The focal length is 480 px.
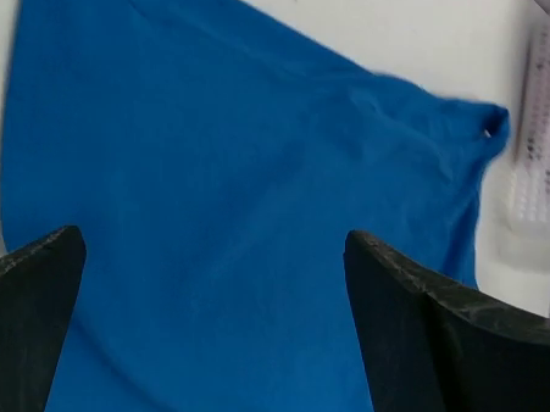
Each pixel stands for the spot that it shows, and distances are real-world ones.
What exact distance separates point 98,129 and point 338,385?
298mm

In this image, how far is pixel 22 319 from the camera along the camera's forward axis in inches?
4.15

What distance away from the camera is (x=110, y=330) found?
27.8 centimetres

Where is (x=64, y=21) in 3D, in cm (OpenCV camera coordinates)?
(-11.4, -10.0, 24.5)

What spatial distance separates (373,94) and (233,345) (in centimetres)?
24.0

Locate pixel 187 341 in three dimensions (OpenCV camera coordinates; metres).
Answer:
(-0.058, 0.090, 0.316)

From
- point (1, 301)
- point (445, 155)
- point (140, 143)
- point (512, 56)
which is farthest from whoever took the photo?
point (512, 56)

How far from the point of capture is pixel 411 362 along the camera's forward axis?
0.10 metres

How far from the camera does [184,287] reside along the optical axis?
311mm

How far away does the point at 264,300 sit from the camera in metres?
0.36

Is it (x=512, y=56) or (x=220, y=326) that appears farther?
(x=512, y=56)

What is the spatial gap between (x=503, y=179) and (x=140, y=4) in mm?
501

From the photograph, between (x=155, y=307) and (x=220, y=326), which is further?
(x=220, y=326)

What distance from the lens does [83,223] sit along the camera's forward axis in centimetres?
26.2

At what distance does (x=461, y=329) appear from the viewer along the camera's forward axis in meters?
0.08

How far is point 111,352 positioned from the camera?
28.0cm

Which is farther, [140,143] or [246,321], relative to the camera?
[246,321]

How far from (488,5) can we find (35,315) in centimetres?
60.0

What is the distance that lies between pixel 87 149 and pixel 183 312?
123 millimetres

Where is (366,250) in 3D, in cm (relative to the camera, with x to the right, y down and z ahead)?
(2.4, 1.2, 13.0)

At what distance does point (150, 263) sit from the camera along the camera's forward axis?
293 millimetres

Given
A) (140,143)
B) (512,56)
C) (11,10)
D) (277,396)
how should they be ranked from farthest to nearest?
1. (512,56)
2. (277,396)
3. (140,143)
4. (11,10)
